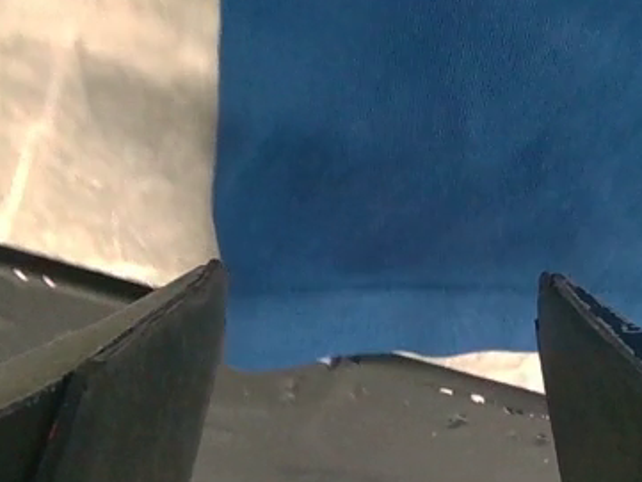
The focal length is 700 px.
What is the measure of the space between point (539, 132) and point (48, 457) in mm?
122

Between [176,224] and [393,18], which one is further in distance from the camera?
[176,224]

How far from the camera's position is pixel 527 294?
0.187m

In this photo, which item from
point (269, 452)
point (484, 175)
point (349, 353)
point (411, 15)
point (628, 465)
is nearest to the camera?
point (628, 465)

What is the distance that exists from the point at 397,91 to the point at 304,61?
2.1 centimetres

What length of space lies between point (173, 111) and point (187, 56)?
0.014 meters

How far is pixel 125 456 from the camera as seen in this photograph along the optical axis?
10.3cm

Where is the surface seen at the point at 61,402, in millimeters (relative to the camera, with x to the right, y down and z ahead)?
(-29, 18, 85)

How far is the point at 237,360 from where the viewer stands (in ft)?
0.637

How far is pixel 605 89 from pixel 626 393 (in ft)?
0.296

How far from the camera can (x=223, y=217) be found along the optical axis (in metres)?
0.171

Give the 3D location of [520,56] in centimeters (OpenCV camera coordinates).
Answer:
(4.4, -4.1, 14.7)

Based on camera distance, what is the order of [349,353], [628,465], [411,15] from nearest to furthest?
[628,465], [411,15], [349,353]

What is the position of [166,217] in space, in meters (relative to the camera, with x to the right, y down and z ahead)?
(-0.037, -0.006, 0.173)

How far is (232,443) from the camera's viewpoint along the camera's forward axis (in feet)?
0.727

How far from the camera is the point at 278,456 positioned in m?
0.226

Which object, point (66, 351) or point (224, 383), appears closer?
point (66, 351)

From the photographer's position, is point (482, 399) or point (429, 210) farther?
point (482, 399)

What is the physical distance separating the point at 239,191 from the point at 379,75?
0.043 m

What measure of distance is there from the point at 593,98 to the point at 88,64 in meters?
0.111

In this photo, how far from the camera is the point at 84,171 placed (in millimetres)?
165

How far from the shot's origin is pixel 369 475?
0.767ft

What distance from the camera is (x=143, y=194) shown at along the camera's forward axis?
0.169 metres
